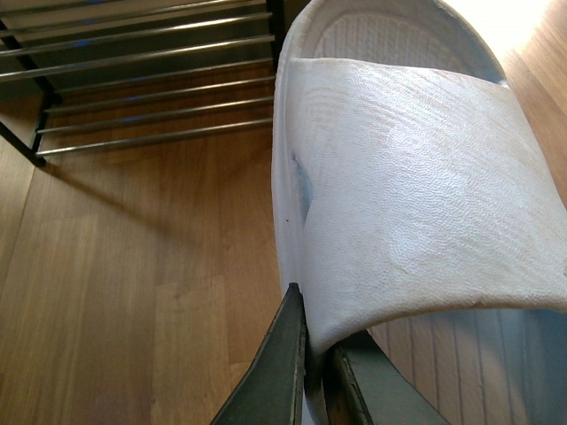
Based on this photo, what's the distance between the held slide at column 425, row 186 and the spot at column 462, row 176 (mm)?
11

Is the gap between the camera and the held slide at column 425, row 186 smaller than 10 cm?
Yes.

